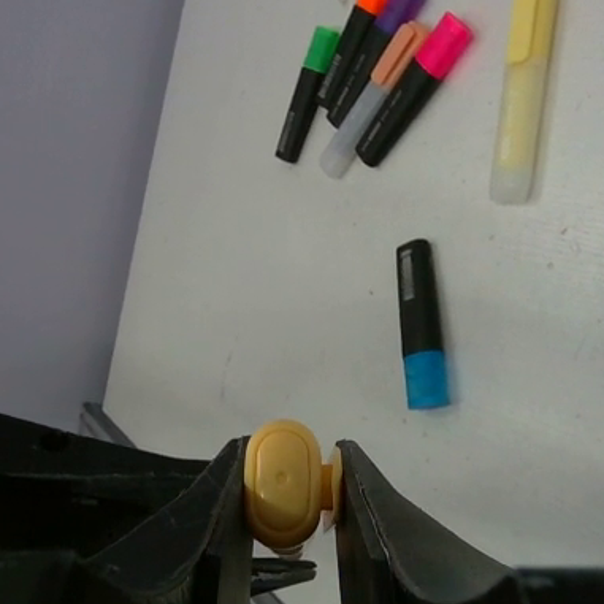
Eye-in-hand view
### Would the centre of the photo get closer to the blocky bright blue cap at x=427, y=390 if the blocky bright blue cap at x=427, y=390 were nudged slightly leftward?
Yes

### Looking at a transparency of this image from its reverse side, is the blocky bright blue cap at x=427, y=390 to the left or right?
Left

